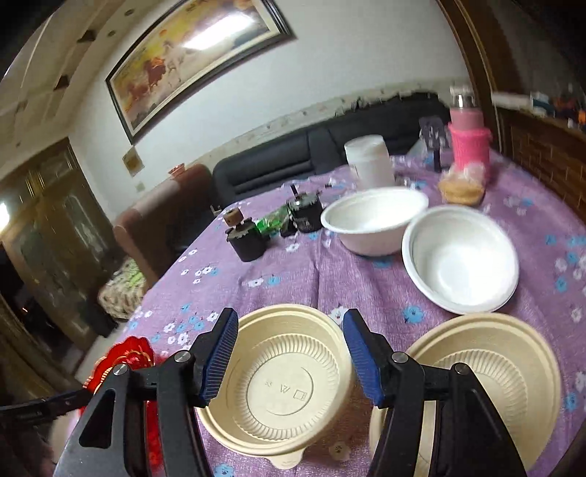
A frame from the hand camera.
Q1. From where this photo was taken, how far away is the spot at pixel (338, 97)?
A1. Its depth is about 127.3 cm.

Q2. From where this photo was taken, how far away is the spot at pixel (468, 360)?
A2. Its depth is about 12.2 cm.

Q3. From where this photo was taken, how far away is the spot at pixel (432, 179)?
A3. Its depth is about 37.7 cm.

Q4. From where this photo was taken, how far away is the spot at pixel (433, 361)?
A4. Its depth is about 13.0 cm.

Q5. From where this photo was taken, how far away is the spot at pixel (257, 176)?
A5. Its depth is about 151.7 cm.

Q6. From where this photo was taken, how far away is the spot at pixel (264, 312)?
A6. Its depth is about 22.1 cm.

